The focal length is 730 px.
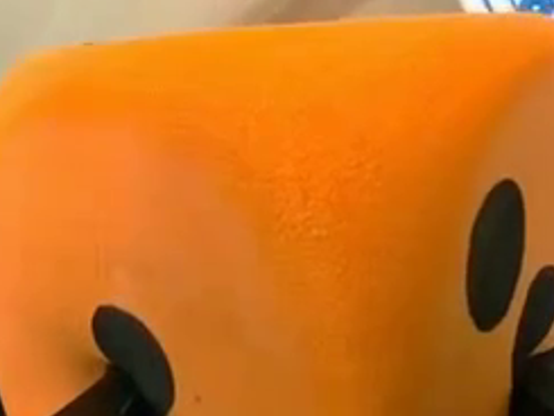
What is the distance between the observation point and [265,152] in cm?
7.5

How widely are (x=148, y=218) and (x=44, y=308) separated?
0.03 m

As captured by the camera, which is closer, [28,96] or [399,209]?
[399,209]

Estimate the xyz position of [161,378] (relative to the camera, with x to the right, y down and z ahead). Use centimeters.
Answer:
(-1.4, 2.0, 8.6)

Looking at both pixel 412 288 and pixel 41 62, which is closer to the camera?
pixel 412 288

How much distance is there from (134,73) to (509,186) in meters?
0.04

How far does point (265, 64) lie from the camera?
82 millimetres

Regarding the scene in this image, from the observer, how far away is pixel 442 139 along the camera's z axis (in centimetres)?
7.5

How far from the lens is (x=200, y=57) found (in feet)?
0.28

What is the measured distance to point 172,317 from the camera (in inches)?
3.25

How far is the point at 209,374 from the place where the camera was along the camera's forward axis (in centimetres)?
8.2

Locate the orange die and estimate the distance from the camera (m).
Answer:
[295, 276], 0.073 m

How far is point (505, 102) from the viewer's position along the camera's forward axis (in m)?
0.08

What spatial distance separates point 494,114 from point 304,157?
0.02 metres

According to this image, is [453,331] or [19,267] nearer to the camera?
[453,331]

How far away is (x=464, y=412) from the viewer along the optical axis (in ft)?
0.27

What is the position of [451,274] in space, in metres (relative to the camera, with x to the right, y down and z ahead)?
(0.018, 0.007, 0.075)
